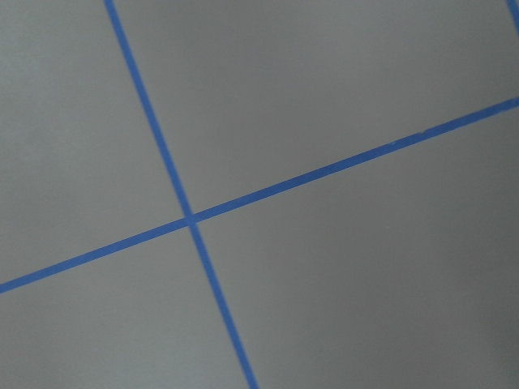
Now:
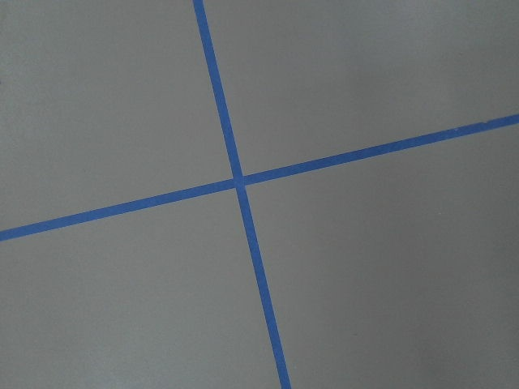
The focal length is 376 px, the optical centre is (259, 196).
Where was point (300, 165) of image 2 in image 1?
[246, 197]
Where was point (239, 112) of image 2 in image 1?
[182, 154]
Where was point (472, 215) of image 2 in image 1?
[420, 225]
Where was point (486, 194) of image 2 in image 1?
[432, 202]
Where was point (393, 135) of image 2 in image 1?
[332, 157]
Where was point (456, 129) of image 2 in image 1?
[393, 143]
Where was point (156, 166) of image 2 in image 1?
[113, 215]
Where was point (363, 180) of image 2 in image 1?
[308, 203]
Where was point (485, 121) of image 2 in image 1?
[421, 131]
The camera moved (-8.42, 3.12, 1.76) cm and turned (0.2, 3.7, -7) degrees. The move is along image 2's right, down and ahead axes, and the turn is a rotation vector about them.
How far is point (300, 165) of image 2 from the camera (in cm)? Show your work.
Match in image 1: (246, 197)
Lens distortion: small
With the camera's turn undone = (246, 197) rotated by (-0.2, -3.7, 7) degrees = (222, 195)
Parallax in x = 222 − 300 = -78 px
Pixels from centre = 222 − 259 = -37 px
Depth = (focal length × move right − pixels from centre × move ahead) / parallax = (376 × (-8.42) − (-37) × 1.76) / (-78) = (-3165.92 − (-65.12)) / (-78) = -3100.8 / (-78) = 39.8 cm
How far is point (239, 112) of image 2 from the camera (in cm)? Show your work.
Match in image 1: (182, 154)
Lens distortion: small
With the camera's turn undone = (182, 154) rotated by (-0.2, -3.7, 7) degrees = (162, 144)
Parallax in x = 162 − 239 = -77 px
Pixels from centre = 162 − 259 = -97 px
Depth = (focal length × move right − pixels from centre × move ahead) / parallax = (376 × (-8.42) − (-97) × 1.76) / (-77) = (-3165.92 − (-170.72)) / (-77) = -2995.2 / (-77) = 38.9 cm
